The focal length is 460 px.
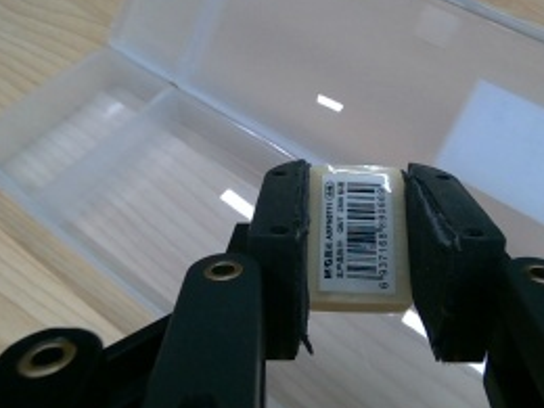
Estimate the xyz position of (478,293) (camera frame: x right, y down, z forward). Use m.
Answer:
(0.034, 0.015, 0.072)

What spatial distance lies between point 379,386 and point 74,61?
0.201m

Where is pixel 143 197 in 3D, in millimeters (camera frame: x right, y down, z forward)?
(-50, -3, 184)

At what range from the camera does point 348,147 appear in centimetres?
19.2

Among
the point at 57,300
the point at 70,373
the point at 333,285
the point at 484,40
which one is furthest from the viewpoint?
the point at 484,40

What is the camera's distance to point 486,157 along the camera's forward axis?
0.186 metres

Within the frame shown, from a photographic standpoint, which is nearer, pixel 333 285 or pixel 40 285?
pixel 333 285

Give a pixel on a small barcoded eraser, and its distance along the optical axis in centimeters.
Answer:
(356, 241), 8.8 centimeters

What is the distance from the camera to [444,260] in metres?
0.072

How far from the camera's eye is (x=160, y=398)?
0.051 m

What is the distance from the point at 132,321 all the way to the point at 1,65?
0.152 meters

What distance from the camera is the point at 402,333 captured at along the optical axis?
150 millimetres

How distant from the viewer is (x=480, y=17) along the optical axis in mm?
235

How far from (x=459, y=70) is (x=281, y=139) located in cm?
9.8

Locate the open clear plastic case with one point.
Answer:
[128,132]

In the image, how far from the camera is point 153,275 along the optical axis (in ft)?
0.547

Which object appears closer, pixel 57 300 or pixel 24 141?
pixel 57 300

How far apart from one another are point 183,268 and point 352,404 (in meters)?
0.073

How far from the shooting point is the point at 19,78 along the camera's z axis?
8.82 inches
